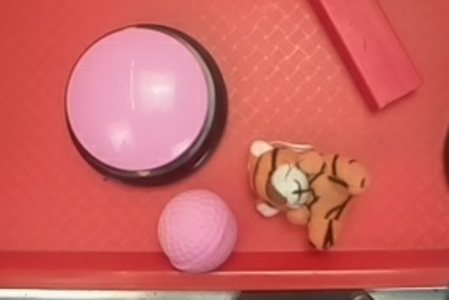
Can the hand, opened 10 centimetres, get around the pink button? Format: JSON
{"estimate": true}
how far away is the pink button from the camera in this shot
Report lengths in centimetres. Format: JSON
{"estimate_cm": 25.2}
